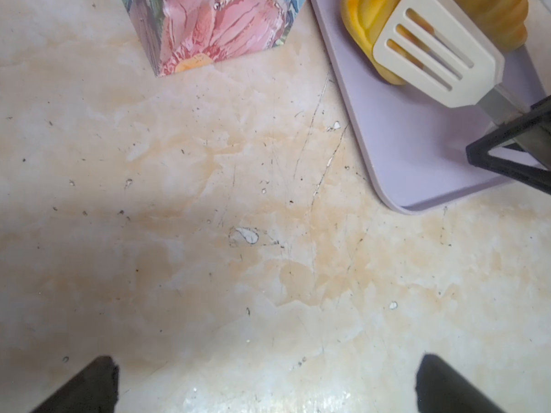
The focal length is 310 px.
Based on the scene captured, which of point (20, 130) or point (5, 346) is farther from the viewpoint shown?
point (20, 130)

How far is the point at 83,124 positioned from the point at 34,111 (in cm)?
2.7

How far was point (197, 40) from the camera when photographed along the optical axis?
19.4cm

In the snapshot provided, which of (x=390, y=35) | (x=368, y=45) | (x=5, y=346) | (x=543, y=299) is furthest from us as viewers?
(x=543, y=299)

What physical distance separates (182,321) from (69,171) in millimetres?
109

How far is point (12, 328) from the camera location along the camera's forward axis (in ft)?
0.52

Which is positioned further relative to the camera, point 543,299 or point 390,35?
point 543,299

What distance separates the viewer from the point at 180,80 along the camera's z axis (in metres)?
0.22

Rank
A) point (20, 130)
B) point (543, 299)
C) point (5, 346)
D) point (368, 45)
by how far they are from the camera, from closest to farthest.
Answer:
1. point (5, 346)
2. point (20, 130)
3. point (368, 45)
4. point (543, 299)

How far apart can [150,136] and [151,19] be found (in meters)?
0.07

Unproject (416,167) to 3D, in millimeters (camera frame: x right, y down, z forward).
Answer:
(125, -33, 279)

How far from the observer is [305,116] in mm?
251

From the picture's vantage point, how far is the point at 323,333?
219 millimetres

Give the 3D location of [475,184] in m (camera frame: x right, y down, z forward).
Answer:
(0.190, -0.020, 0.299)

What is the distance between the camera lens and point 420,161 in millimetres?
281

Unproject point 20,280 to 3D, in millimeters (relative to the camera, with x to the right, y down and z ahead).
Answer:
(-138, 37, 163)

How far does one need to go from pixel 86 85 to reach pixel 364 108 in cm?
21.5

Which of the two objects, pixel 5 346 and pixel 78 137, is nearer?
pixel 5 346

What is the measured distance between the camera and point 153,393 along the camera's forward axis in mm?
175

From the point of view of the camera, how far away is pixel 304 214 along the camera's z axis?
9.16 inches

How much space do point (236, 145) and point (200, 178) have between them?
0.04 m

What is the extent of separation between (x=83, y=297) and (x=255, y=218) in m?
0.11

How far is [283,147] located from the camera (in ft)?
0.78
